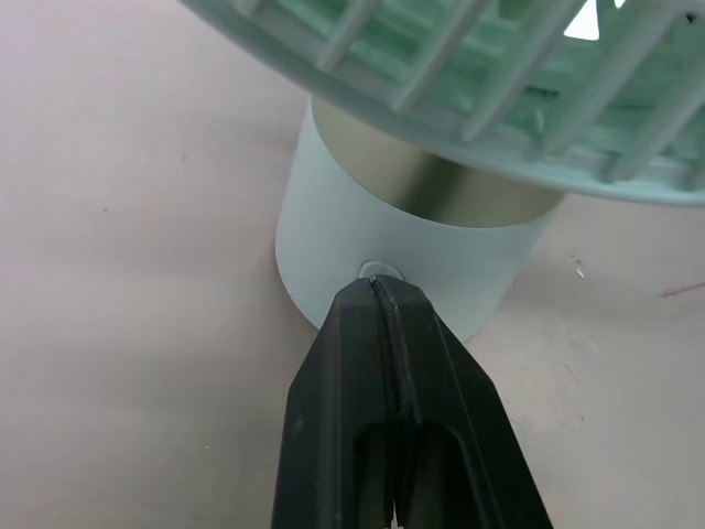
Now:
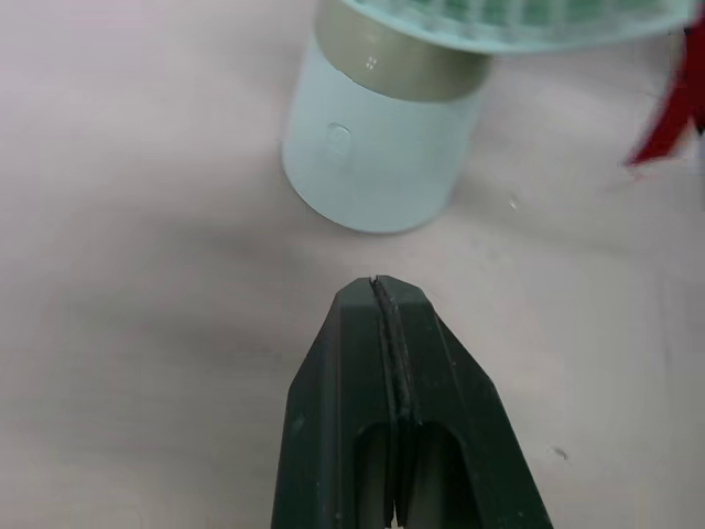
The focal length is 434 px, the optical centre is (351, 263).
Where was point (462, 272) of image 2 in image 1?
[517, 373]
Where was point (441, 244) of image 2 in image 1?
[481, 338]
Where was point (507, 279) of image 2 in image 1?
[574, 369]
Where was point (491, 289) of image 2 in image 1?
[559, 388]
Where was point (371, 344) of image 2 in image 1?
on the gripper
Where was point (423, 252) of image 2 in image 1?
hidden
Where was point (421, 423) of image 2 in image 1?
on the gripper
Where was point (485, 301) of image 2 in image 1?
[556, 409]
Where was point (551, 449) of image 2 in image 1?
out of view
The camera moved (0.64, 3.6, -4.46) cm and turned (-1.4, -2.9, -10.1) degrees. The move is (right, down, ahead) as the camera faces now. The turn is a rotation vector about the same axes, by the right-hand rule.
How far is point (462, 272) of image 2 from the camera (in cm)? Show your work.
In image 1: (517, 373)
Lens distortion: small
Without the rotation = (517, 373) rotated by (1.4, 2.9, 10.1) degrees = (520, 394)
Parallax in y = 394 - 272 = 122 px
Pixels from centre = 394 - 263 = 131 px
Depth = (focal length × move down - pixels from centre × move ahead) / parallax = (434 × 3.6 - 131 × (-4.46)) / 122 = (1562.4 - (-584.26)) / 122 = 2146.66 / 122 = 17.6 cm
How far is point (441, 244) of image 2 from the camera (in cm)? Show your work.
In image 1: (481, 338)
Lens distortion: small
Without the rotation = (481, 338) rotated by (1.4, 2.9, 10.1) degrees = (490, 352)
Parallax in y = 352 - 244 = 108 px
Pixels from centre = 352 - 263 = 89 px
Depth = (focal length × move down - pixels from centre × move ahead) / parallax = (434 × 3.6 - 89 × (-4.46)) / 108 = (1562.4 - (-396.94)) / 108 = 1959.34 / 108 = 18.1 cm
